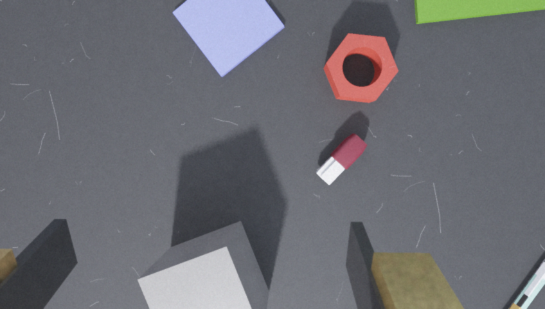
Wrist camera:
Q: Is 30 cm more than the distance from the fingertips to the plug at (x=342, y=158)?
A: yes
Q: Is the robot's tool lined up with the tile at (x=228, y=28), allowing 4 cm of error?
A: no
Q: How much more must the gripper move forward for its fingers to be level with the pencil at (x=530, y=289) (cm)?
A: 9.2 cm
Q: Move the jaws to point at the nut at (x=375, y=55): how far each way (cm)?
A: right 8.4 cm / up 3.7 cm
Q: To get my fingers lined up with the pencil at (x=530, y=289), which way and how far do I move sideways (cm)?
A: right 19.2 cm
Q: If the gripper moves 4 cm in the direction it points, is it still short of the block at (x=207, y=274), or not?
A: yes
Q: can u tell if the block at (x=207, y=274) is left or right of gripper
A: left
Q: Give the depth of the tile at (x=228, y=28) relative to the camera. I need it in cm.
A: 23.9 cm
